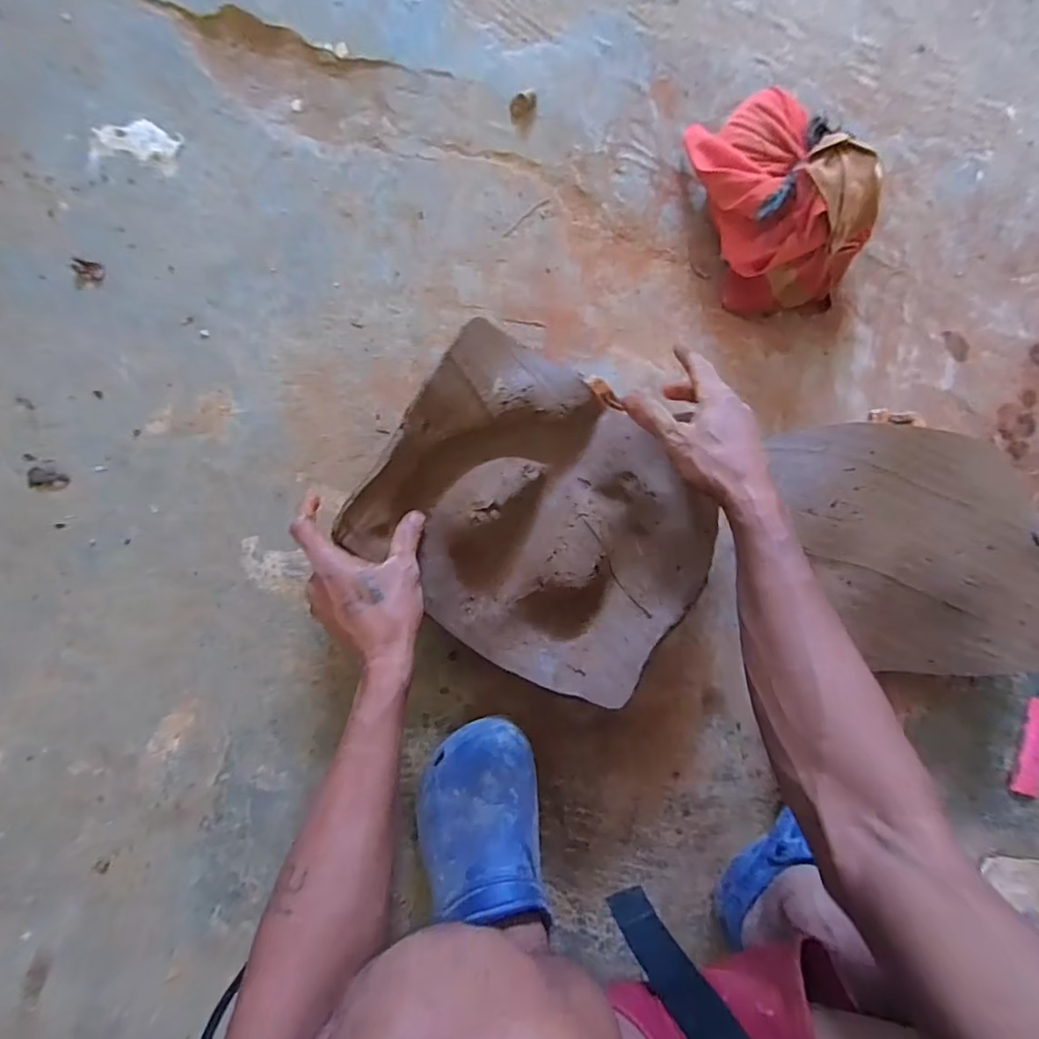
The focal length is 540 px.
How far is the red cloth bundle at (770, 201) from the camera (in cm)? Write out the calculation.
Opposite edges: (768, 87), (767, 315)
Real size ≈ 22.9 cm
Size in pixels = √((768 − 767)² + (315 − 87)²) = 228 px
Distance = focal length × real size / size in pixels = 540 × 22.9 / 228 = 54.2 cm
